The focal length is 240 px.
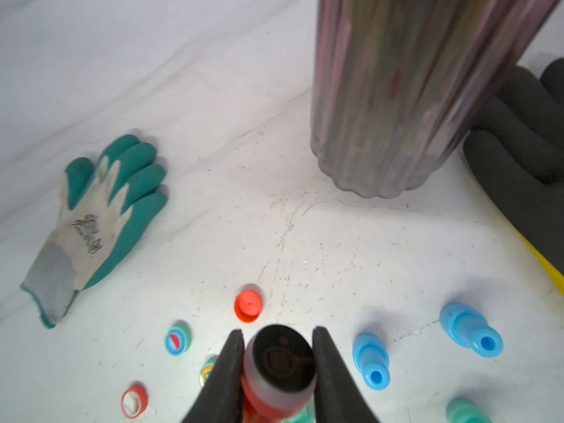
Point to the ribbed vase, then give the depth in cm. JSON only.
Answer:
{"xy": [399, 109], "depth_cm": 9.2}

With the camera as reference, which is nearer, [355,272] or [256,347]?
[256,347]

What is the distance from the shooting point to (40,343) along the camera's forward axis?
0.285m

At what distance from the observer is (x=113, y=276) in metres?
0.267

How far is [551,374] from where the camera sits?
17.3cm

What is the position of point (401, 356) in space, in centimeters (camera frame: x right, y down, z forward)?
(9.6, 10.8, 19.5)

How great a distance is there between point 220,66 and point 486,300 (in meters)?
0.314

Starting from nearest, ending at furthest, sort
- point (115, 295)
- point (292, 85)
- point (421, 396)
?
point (421, 396), point (292, 85), point (115, 295)

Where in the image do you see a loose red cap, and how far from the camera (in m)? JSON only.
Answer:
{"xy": [247, 306], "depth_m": 0.225}

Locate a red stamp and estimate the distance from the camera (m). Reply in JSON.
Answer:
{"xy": [279, 381], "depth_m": 0.072}

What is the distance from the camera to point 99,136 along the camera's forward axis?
0.946 ft

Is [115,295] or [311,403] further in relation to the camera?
[115,295]

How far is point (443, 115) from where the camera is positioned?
3.60 inches

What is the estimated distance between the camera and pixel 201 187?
0.249 m

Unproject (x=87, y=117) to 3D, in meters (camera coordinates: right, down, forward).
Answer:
(-0.250, -0.113, 0.295)

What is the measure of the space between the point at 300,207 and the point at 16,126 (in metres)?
0.426

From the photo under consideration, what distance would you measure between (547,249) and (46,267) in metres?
0.475

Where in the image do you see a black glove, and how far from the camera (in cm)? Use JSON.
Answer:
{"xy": [547, 165], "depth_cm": 16.4}

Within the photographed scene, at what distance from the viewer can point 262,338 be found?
8.1 centimetres

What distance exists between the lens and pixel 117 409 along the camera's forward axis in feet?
0.829

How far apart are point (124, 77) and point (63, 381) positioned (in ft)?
1.131
